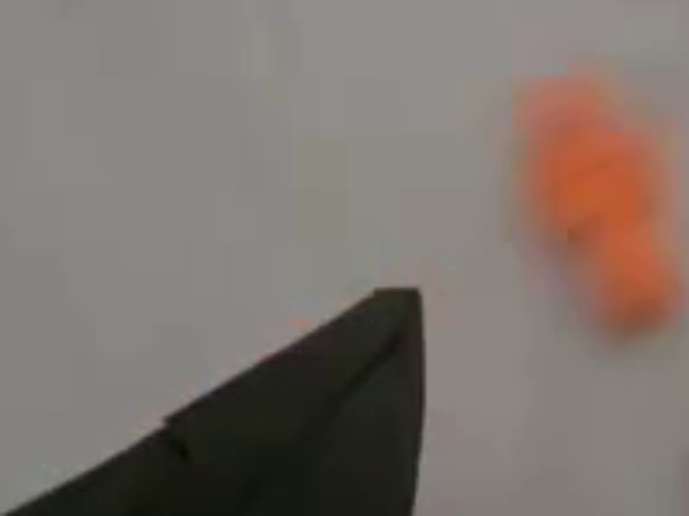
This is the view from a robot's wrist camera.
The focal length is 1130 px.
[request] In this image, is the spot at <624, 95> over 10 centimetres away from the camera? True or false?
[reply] True
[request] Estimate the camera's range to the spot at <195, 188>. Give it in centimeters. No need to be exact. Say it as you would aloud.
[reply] Eighteen centimetres
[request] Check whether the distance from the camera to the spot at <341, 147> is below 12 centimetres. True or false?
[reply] False
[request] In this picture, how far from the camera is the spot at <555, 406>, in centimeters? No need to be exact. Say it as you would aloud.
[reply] Fifteen centimetres
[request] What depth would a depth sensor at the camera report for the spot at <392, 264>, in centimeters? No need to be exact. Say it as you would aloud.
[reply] Sixteen centimetres
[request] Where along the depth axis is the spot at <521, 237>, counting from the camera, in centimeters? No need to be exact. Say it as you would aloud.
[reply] Sixteen centimetres
